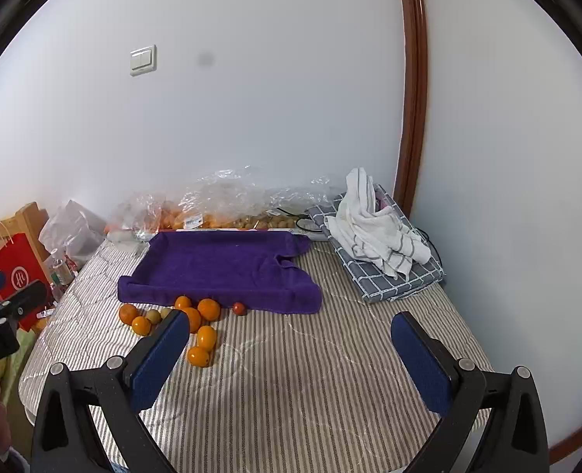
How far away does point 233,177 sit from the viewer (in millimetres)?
622

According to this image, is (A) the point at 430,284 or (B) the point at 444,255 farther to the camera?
(B) the point at 444,255

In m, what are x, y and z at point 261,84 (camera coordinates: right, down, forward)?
(-0.079, -0.411, 0.549)

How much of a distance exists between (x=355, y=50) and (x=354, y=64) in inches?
1.98

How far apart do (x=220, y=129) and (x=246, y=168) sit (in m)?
0.148

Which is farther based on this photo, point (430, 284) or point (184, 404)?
point (430, 284)

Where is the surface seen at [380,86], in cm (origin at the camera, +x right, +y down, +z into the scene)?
(26.7, -44.8, 57.5)

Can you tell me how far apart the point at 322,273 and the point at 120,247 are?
555mm

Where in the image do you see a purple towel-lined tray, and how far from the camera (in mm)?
(223,264), 507 mm

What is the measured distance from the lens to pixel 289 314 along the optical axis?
40.3cm

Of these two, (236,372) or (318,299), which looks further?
(318,299)

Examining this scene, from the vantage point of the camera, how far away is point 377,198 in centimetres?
59.5

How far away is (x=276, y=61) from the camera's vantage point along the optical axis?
52.0cm

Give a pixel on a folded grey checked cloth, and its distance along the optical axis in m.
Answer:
(377, 288), 0.424 m

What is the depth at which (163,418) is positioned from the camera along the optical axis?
0.710 feet

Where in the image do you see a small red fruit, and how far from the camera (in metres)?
(239, 309), 0.389 metres

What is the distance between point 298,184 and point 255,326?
14.30 inches

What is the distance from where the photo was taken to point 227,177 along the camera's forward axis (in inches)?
24.52

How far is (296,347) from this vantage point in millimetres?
343

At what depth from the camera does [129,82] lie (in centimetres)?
47.5
